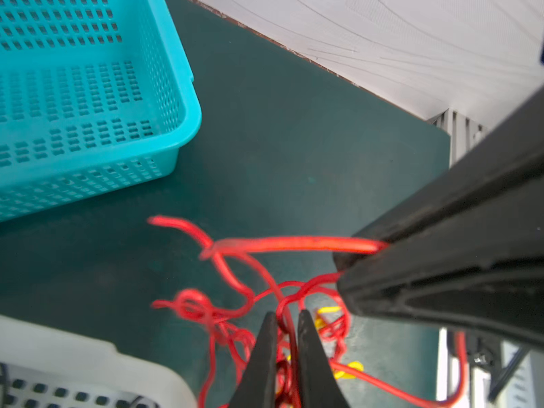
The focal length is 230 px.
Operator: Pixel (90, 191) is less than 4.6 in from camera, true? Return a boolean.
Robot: False
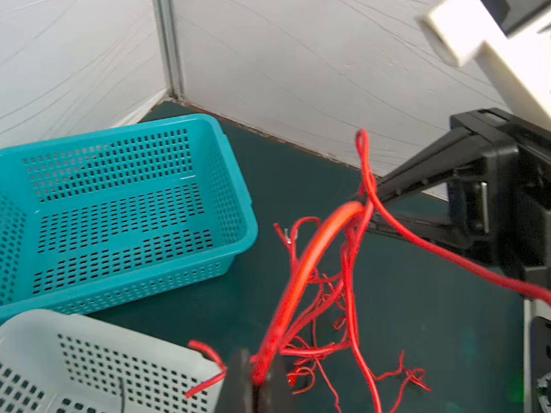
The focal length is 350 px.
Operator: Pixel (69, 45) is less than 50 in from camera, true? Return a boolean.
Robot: True
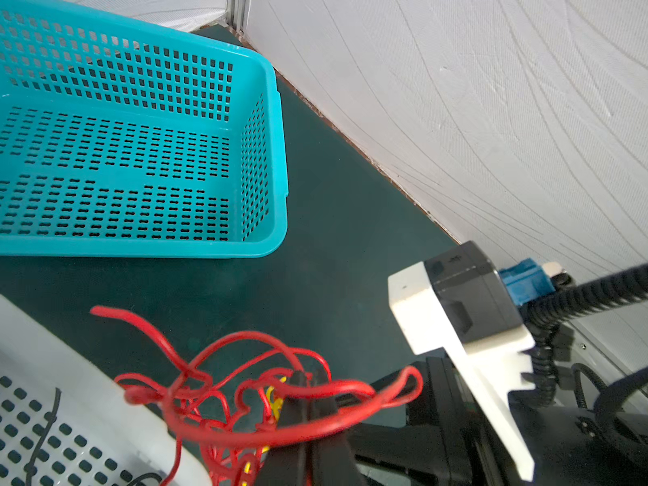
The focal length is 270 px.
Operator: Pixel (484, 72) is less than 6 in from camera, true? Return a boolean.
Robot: False
